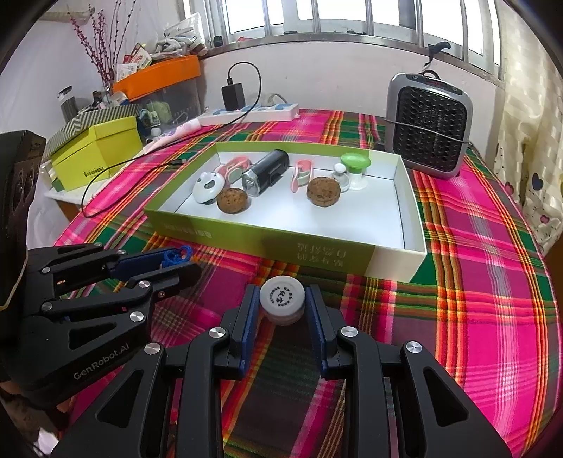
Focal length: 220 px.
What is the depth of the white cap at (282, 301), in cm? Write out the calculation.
Actual span: about 2.9 cm
Edge pixels: (282, 275), (282, 325)
Apparent span = 325 - 275 = 50 px
Depth = focal length * actual span / apparent span = 220 * 2.9 / 50 = 12.8 cm
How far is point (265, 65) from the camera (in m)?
0.47
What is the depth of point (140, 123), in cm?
50.6
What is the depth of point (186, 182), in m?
0.23
